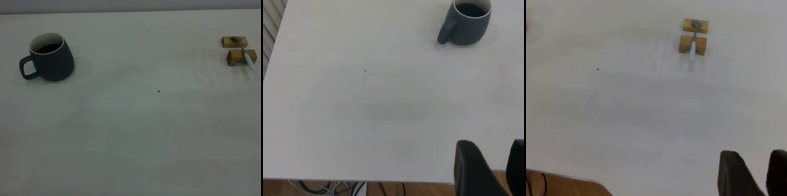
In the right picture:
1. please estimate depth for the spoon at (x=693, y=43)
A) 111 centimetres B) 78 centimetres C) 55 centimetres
C
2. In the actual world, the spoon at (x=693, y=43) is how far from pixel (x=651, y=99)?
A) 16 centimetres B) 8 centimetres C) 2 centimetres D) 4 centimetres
A
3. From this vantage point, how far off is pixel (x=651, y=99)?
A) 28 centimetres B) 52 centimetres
B
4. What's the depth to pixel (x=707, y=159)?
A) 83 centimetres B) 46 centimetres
B
